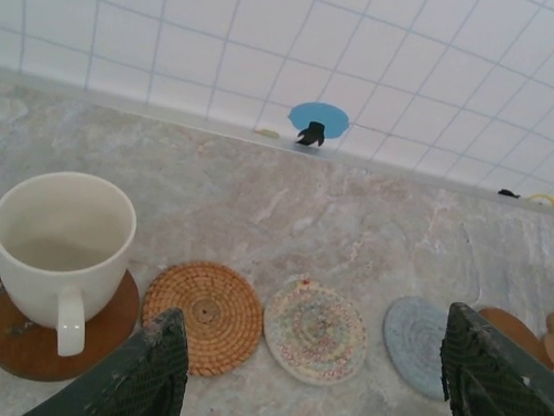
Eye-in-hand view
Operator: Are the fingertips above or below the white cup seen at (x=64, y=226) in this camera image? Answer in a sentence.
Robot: In the camera image, the fingertips are below the white cup seen at (x=64, y=226).
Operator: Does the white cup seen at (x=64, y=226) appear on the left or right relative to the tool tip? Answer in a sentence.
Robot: It's left for the white cup seen at (x=64, y=226).
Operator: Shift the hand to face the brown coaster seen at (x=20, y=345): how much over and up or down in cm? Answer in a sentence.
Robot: Jog 20.9 cm to the left and 17.3 cm down.
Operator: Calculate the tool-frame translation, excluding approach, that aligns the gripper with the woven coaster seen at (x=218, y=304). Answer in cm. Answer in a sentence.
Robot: To line the gripper up with the woven coaster seen at (x=218, y=304) in its own frame, it should move 8.5 cm to the left and 20.8 cm down.
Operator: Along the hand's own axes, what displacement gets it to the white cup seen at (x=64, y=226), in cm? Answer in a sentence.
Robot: The hand-frame displacement from the fingertips to the white cup seen at (x=64, y=226) is 18.3 cm to the left, 10.4 cm down and 19.5 cm forward.
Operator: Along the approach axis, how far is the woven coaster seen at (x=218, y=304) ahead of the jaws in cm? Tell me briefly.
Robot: Approx. 22.7 cm.
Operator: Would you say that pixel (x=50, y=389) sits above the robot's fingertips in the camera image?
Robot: No.
